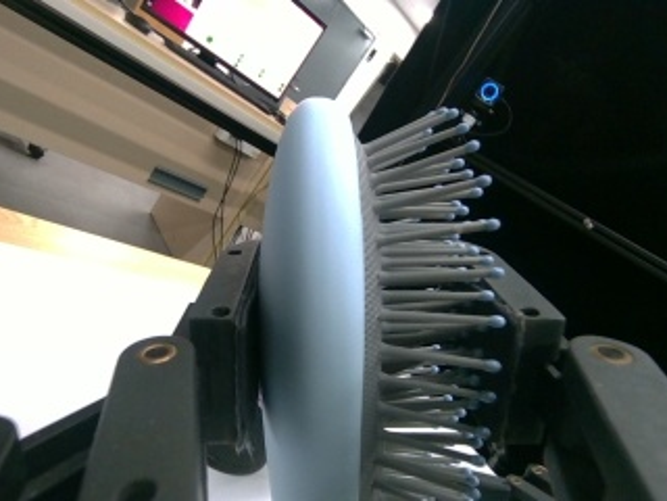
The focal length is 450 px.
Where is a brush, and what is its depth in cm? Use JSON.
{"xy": [376, 274], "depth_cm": 8.4}
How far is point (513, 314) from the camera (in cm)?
7.9
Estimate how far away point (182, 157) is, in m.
1.519
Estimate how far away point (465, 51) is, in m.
1.397
